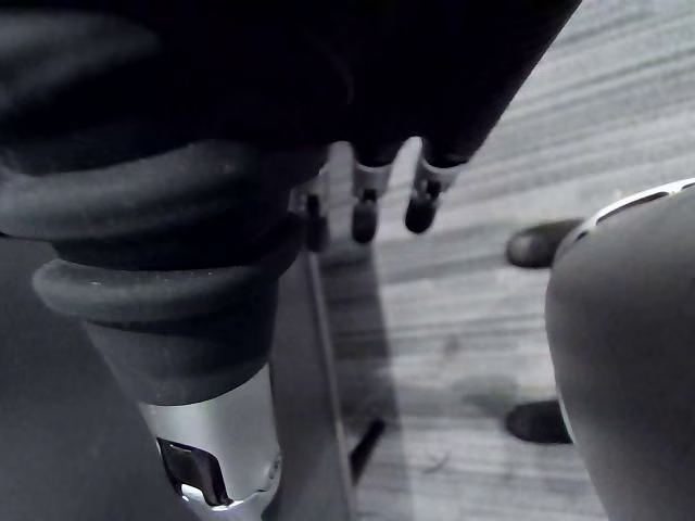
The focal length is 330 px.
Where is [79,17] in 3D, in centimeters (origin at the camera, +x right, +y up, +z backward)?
(-2.5, 2.5, -3.2)

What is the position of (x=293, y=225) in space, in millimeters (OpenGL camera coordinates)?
(-9, 10, -69)

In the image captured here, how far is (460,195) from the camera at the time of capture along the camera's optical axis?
56.1cm

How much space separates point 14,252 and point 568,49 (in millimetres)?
676

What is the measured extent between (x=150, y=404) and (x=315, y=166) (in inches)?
2.34

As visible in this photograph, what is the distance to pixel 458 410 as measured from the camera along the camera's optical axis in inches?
23.86

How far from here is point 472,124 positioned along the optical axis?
0.306ft

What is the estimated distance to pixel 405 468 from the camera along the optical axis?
2.173ft

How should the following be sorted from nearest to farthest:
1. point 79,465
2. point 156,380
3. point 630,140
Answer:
point 156,380, point 79,465, point 630,140

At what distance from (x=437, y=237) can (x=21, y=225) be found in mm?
585

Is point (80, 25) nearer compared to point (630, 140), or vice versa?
point (80, 25)

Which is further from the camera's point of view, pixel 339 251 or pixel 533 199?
pixel 339 251

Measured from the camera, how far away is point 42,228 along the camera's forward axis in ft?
0.15

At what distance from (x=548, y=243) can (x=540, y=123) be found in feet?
0.61

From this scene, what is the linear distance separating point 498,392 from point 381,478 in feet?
1.02

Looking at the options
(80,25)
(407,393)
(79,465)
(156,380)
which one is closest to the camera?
(80,25)

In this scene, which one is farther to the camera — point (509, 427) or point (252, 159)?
point (509, 427)

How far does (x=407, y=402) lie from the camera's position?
2.117ft

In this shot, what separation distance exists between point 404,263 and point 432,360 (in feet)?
0.62

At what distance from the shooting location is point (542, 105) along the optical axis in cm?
50.3

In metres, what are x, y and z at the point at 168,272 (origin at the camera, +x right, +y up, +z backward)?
(-0.028, 0.000, -0.055)

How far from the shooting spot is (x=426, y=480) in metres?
0.65

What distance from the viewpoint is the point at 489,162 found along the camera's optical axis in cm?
53.9
